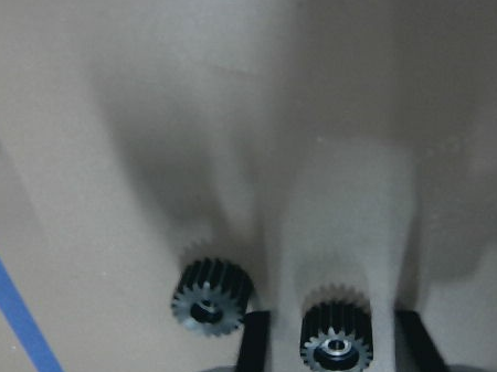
- What planar move lines the claw up with the small black toothed bearing gear at (214,289), no forward motion (cm)? Tell me briefly.
- About 3.4 cm to the left and 2.3 cm up.
